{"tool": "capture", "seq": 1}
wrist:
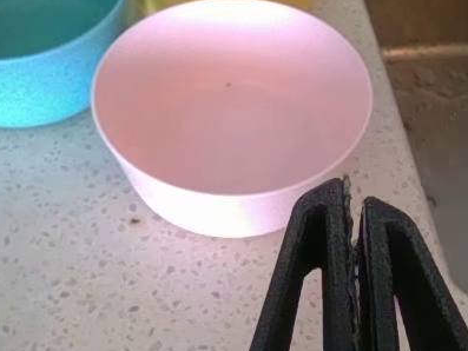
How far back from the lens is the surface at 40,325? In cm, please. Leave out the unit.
31.8
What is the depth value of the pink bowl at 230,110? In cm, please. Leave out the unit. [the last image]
38.0
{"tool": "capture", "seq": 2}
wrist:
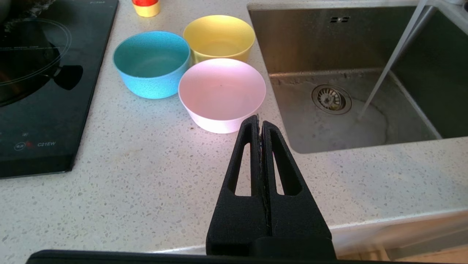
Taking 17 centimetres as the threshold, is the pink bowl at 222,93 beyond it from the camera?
Yep
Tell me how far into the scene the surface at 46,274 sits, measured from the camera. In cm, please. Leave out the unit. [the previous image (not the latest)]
33.3
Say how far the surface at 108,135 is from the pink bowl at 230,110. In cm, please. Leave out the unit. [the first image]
7.9
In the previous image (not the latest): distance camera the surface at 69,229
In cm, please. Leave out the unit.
34.8
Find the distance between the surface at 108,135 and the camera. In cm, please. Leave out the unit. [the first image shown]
32.0
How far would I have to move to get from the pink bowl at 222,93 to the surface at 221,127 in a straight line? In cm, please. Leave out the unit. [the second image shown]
8.1
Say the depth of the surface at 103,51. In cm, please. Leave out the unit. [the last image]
42.9
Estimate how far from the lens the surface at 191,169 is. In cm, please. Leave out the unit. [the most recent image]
31.1
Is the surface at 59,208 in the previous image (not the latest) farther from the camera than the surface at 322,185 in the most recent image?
Yep
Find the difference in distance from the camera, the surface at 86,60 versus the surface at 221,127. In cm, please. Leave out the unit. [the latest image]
10.2
